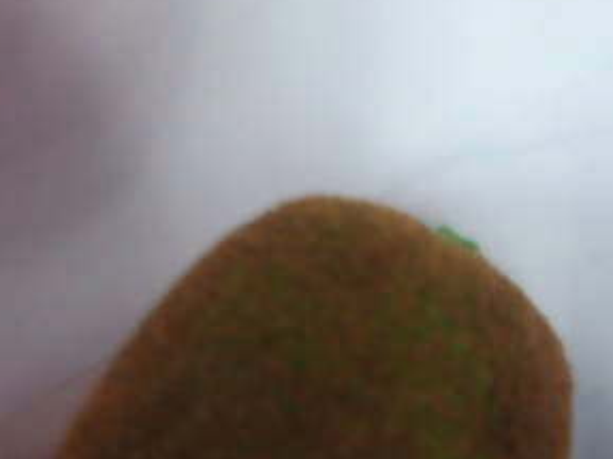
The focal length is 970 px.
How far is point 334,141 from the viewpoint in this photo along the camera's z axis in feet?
0.516

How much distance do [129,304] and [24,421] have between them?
2.6 centimetres

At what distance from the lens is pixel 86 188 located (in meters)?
0.168

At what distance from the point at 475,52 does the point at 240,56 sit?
0.128 ft

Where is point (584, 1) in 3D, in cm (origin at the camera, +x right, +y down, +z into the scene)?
(4.3, -3.6, 14.8)

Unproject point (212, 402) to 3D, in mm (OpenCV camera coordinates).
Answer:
(-10, 19, 111)

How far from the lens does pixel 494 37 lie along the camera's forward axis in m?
0.151

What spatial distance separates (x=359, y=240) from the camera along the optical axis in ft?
0.375

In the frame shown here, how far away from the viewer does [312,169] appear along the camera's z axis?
15.8 centimetres

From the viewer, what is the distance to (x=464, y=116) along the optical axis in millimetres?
152

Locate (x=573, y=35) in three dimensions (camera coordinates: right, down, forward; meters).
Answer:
(0.042, -0.031, 0.148)

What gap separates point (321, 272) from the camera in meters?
0.112

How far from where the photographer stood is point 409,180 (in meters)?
0.154

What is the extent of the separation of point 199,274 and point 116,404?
1.8 centimetres

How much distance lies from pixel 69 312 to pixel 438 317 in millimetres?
81

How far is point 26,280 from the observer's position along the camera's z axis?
0.170 m

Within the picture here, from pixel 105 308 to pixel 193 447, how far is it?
60 millimetres
